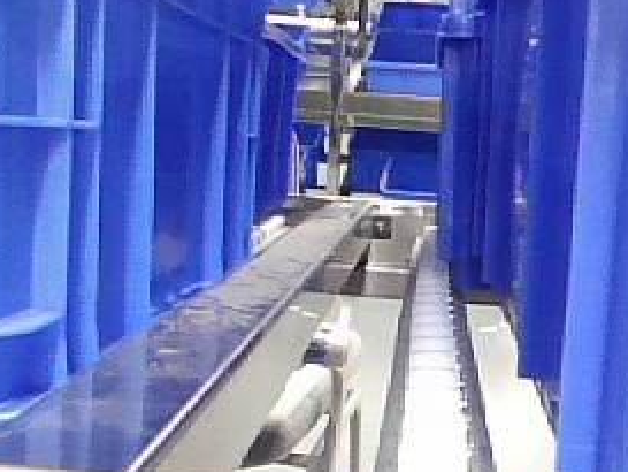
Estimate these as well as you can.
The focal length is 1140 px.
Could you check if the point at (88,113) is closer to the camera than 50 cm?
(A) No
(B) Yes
(B)
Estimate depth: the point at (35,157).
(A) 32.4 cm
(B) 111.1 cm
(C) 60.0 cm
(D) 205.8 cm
(A)
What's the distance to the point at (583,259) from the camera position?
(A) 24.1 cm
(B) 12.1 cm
(A)
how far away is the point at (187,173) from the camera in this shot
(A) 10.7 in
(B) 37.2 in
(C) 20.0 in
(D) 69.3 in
(C)
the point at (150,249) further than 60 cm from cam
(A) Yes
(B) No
(B)
